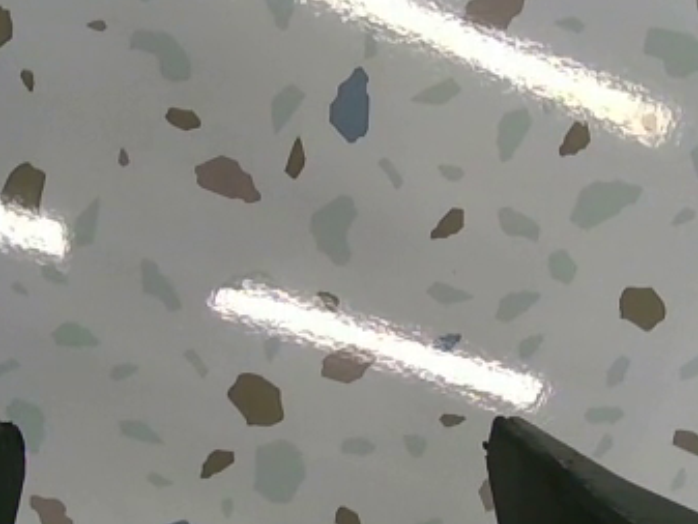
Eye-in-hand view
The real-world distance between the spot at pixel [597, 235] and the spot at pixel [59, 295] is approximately 18 cm.
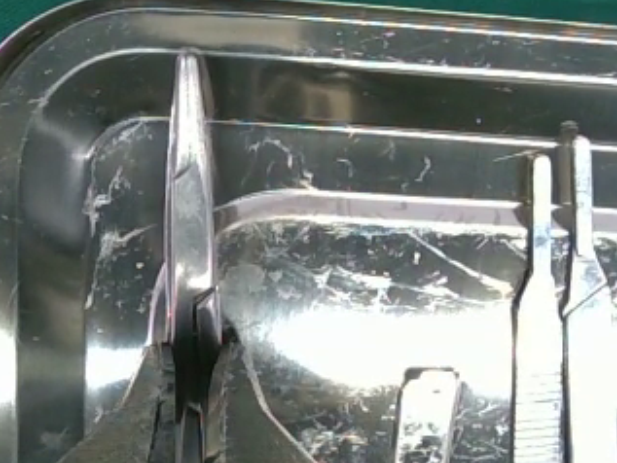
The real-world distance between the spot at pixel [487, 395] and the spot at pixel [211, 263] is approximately 6 cm.
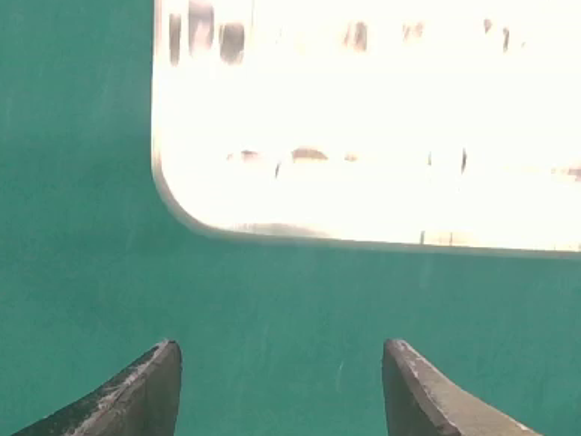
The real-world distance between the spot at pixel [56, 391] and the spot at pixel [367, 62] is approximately 20 cm.
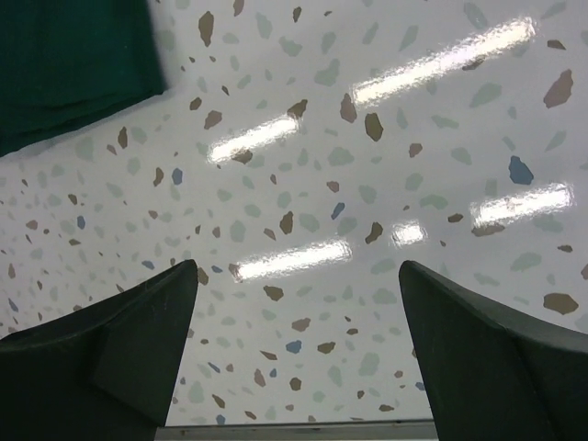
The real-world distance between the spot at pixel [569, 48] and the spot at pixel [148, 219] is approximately 36 cm.
